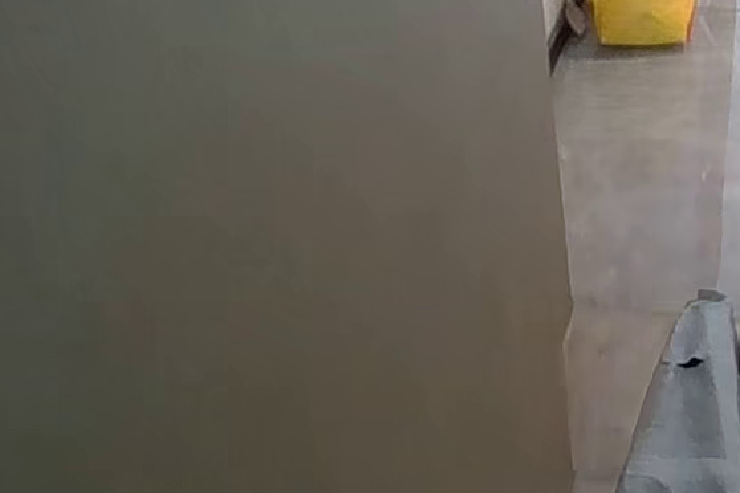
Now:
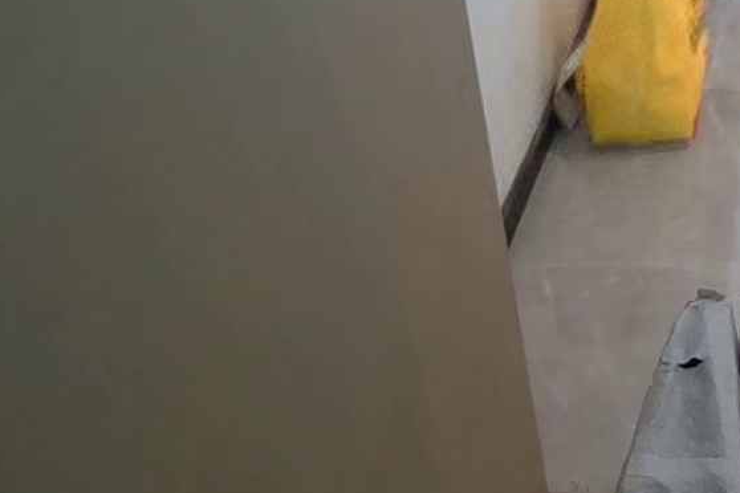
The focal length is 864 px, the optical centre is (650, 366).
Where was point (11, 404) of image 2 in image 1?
out of view
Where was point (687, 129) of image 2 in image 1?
[682, 34]
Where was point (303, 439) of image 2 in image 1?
[471, 2]
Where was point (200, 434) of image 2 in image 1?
out of view
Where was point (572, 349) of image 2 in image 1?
[587, 197]
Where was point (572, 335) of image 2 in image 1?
[587, 188]
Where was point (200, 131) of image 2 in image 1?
out of view
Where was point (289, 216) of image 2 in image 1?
out of view
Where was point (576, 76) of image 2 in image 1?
out of view
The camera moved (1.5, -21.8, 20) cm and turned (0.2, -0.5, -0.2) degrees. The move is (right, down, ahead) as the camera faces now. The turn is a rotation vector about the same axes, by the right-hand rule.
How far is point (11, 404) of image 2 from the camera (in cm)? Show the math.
Match in image 1: out of view, so can't triangulate
Depth by eye ≈ 15.6 cm
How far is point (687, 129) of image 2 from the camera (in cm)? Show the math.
Match in image 1: (682, 34)
Lens distortion: small
Without the rotation = (682, 34) rotated by (-0.2, 0.5, 0.2) degrees = (691, 37)
Shift in y = 37 - 129 = -92 px
Pixels from centre = 37 - 366 = -329 px
Depth = (focal length × move down - pixels from centre × move ahead) / shift = (864 × (-21.8) - (-329) × 20) / (-92) = (-18835.2 - (-6580)) / (-92) = -12255.2 / (-92) = 133.2 cm
